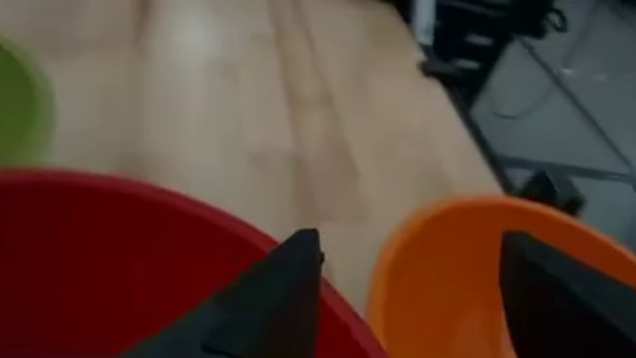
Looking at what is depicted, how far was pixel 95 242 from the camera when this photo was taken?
9.51 inches

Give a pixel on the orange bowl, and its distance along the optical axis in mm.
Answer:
[449, 302], 347 mm

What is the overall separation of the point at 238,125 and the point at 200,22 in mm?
169

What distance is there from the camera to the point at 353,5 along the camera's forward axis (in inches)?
27.94

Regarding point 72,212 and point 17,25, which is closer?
point 72,212

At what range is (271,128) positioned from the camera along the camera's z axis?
0.468m

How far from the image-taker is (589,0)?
4.227 metres

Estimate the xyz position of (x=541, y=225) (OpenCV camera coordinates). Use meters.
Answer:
(0.148, 0.031, 0.338)

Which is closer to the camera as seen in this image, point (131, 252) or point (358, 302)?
point (131, 252)

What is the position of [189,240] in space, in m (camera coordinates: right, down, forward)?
(-0.056, 0.027, 0.241)

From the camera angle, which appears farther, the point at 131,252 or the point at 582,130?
the point at 582,130

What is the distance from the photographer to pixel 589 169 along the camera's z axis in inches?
88.37

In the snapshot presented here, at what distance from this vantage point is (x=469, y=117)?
585mm

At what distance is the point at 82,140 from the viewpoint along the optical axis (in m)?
0.397

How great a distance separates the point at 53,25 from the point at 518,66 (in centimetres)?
275.5

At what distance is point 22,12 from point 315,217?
323 mm

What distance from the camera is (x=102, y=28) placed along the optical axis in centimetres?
50.6

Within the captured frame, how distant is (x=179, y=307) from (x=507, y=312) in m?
0.188
